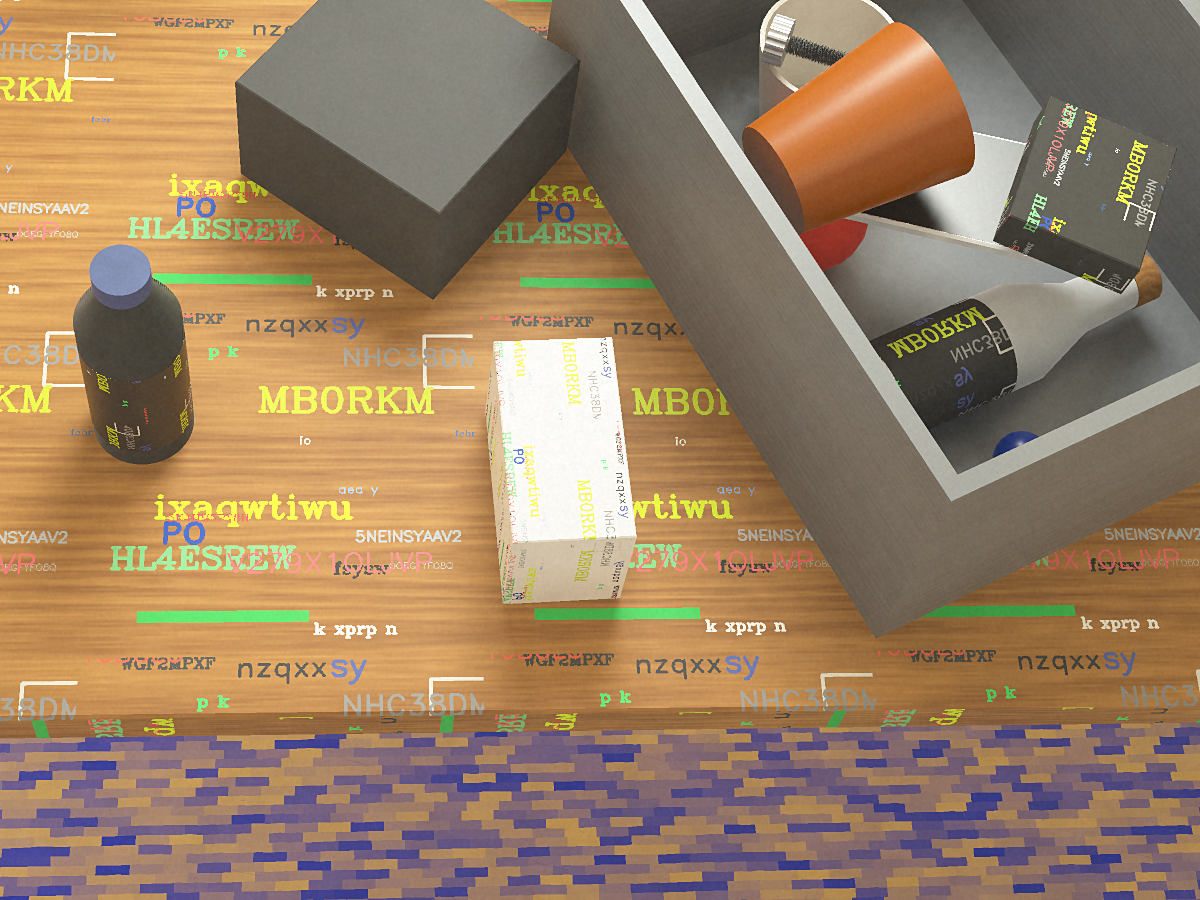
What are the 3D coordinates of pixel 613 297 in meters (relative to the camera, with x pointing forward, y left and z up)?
(1.308, -0.008, 0.090)

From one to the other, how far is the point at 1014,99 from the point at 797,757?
2.822 ft

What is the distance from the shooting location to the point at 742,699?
3.926 feet

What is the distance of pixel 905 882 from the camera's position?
204.5 centimetres

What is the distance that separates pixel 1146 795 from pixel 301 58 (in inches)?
48.45

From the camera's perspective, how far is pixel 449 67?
1.261m

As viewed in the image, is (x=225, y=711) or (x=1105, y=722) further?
(x=1105, y=722)

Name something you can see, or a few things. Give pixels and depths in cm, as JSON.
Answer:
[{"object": "box", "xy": [559, 470], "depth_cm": 116.1}]

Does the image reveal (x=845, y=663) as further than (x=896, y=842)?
No

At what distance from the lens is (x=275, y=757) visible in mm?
2037

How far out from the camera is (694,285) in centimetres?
125.8

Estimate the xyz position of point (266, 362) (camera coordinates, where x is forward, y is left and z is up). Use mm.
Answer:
(1263, 190, 50)

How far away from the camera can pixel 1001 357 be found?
124.9 centimetres

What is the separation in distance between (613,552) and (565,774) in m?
0.932

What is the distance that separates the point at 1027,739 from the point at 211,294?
3.671 feet

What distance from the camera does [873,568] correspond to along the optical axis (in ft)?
3.896

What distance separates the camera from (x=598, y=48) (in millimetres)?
1249
